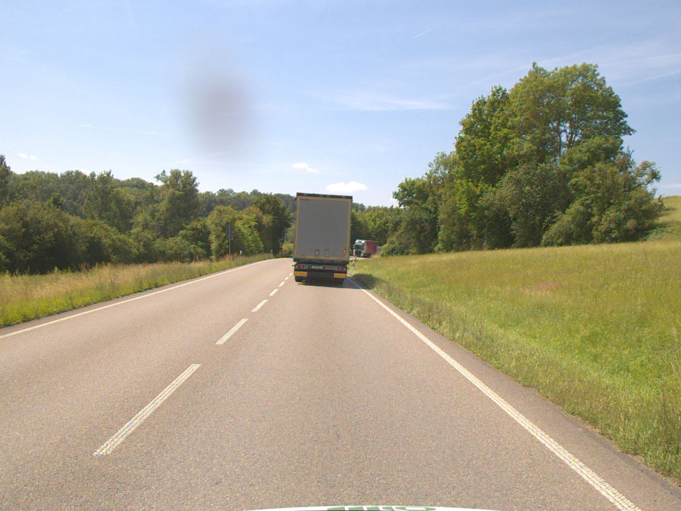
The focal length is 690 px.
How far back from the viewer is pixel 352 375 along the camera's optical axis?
8424 millimetres

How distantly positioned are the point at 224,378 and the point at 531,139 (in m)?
64.0

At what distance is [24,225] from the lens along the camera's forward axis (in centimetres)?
7362

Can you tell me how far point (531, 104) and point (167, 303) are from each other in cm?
5861

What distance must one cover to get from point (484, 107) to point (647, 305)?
66686 millimetres

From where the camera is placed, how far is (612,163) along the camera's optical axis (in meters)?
66.1

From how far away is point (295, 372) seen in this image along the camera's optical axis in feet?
28.0

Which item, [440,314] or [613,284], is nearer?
[440,314]

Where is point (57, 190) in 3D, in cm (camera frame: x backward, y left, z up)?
(-7934, 3262, 717)

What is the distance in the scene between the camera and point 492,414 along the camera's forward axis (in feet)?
21.6

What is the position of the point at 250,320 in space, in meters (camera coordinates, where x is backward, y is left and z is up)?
(-14.56, 1.91, -1.30)

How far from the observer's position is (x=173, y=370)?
845cm

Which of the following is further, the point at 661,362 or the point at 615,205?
the point at 615,205

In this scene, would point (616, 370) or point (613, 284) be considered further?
point (613, 284)

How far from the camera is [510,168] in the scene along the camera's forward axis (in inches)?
2884

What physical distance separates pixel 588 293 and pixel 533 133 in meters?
53.6

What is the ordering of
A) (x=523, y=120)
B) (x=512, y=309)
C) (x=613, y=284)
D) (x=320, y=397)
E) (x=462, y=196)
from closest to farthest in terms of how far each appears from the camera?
(x=320, y=397), (x=512, y=309), (x=613, y=284), (x=523, y=120), (x=462, y=196)

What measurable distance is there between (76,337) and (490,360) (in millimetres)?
6576

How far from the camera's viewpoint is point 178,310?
16047 millimetres

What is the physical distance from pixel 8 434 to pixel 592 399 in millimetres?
5279

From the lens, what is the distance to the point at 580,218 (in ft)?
194

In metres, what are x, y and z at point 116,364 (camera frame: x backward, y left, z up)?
(-8.79, 2.86, -1.32)

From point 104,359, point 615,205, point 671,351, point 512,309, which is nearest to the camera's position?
point 104,359
